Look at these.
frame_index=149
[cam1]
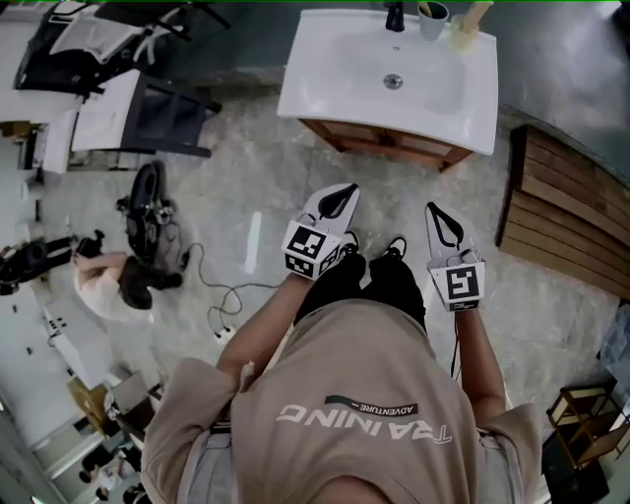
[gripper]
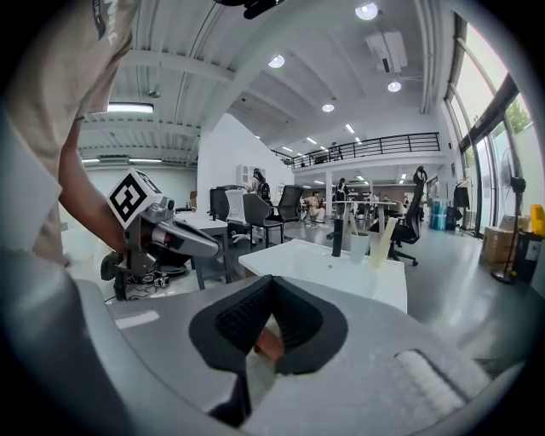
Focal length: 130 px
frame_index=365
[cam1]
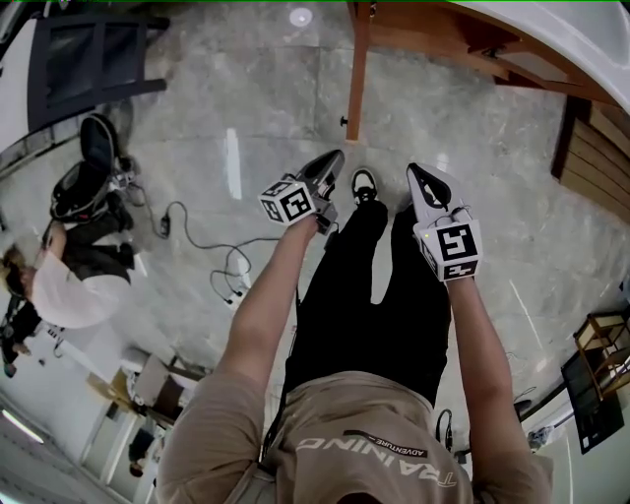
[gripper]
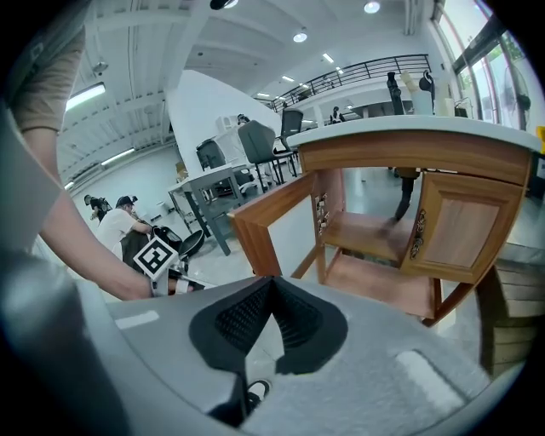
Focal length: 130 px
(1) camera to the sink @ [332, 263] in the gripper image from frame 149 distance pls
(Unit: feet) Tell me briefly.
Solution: Roughly 1.6 ft from the viewpoint.
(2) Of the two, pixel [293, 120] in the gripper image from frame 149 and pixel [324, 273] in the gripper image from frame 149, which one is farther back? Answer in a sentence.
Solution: That's pixel [293, 120] in the gripper image from frame 149.
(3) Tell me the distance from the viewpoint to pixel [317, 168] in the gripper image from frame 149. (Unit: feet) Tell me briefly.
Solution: Estimated at 18.9 ft.
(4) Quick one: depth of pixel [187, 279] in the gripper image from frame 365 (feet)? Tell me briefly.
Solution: Looks like 0.6 ft.
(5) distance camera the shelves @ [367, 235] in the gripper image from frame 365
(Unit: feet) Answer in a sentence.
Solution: I'd estimate 1.2 ft.
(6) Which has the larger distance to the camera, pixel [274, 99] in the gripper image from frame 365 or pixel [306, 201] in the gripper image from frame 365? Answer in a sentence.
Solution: Pixel [274, 99] in the gripper image from frame 365, it's more distant.
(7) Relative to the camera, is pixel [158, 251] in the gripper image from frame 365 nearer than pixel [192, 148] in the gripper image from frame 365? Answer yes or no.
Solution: yes
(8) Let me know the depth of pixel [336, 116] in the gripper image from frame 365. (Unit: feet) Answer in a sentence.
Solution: Its depth is about 9.3 ft.
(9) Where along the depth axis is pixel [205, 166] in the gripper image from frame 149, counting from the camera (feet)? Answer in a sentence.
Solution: It's 7.8 ft away.
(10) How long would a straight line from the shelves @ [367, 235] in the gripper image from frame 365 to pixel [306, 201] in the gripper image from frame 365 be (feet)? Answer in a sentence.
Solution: It's about 0.8 ft.
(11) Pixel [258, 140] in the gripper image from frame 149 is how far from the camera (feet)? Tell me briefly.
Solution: 13.1 ft, roughly.
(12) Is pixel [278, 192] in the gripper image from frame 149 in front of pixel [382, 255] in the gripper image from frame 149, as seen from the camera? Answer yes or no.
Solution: no
